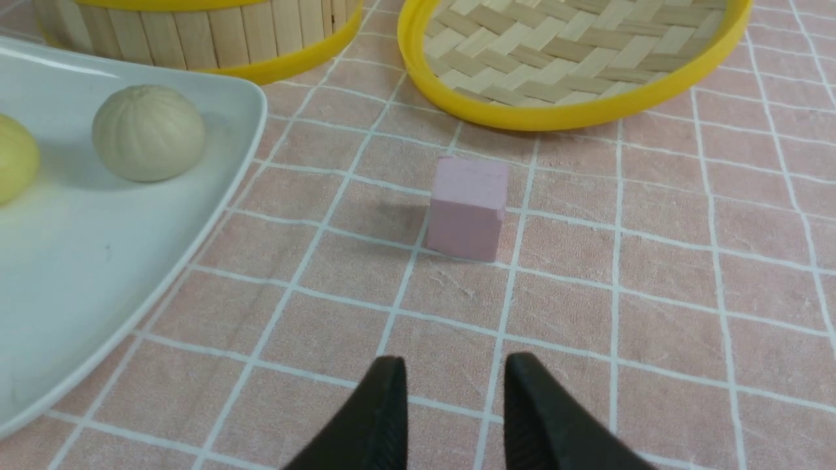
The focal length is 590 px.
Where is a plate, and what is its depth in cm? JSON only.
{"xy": [524, 64], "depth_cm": 39.0}
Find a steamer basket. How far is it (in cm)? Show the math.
Location: (253, 40)
Edge pixels: (47, 42), (349, 42)
Apparent size = 349 - 47 = 302 px
True size ≈ 19.2 cm
Distance = focal length · true size / apparent size = 590 · 19.2 / 302 = 37.5 cm
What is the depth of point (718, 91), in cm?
40.5
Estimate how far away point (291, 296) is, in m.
0.263
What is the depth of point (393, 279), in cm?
27.3
